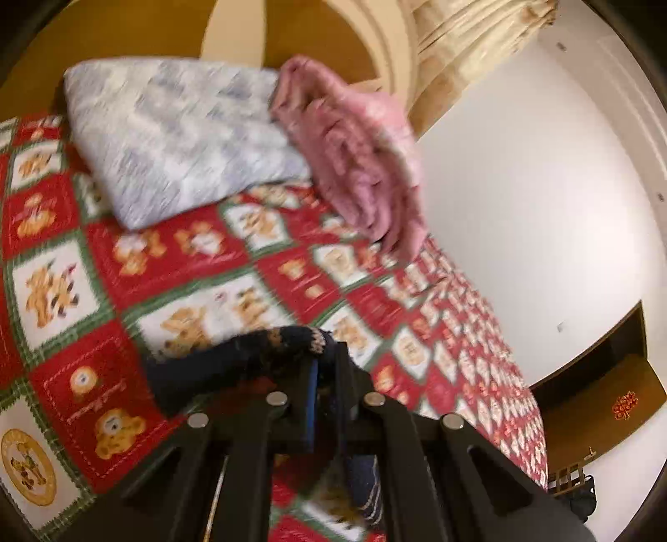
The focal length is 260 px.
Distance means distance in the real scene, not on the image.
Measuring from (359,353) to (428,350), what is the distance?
0.623ft

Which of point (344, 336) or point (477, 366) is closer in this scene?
point (344, 336)

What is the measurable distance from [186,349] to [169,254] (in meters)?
0.110

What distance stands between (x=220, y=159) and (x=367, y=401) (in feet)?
1.168

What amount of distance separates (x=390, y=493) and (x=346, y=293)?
0.376 metres

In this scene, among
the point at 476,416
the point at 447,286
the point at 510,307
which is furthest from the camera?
the point at 510,307

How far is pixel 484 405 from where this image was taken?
0.476 meters

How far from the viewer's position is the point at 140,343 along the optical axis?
170 millimetres

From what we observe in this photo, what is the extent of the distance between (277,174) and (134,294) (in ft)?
1.168

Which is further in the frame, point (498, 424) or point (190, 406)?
point (498, 424)

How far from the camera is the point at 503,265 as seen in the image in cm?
164.5

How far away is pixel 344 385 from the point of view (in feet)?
0.293

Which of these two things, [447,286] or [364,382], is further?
[447,286]

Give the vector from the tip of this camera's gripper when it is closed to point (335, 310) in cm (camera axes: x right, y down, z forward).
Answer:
(1.3, 0.5, 24.6)

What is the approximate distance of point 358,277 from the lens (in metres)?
0.470

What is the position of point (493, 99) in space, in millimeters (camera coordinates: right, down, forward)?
(1199, -1328, 1175)

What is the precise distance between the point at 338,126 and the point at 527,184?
68.49 inches

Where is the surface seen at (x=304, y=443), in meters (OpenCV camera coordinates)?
(-0.007, 0.046, 0.063)

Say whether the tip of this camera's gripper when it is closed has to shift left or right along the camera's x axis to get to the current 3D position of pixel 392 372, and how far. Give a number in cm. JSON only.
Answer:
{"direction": "right", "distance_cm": 9.7}

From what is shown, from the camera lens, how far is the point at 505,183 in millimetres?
1411

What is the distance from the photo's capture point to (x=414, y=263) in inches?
27.87

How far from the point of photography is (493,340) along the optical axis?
34.27 inches

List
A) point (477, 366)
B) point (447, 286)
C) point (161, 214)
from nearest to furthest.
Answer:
1. point (161, 214)
2. point (477, 366)
3. point (447, 286)

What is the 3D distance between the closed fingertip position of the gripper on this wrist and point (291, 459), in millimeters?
132

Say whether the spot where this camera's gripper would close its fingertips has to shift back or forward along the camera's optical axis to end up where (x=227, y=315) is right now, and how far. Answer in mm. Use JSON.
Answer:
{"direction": "forward", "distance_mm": 123}

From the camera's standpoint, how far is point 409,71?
60.3 centimetres

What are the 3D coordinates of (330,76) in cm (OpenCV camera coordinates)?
(0.8, -47.5, 44.5)
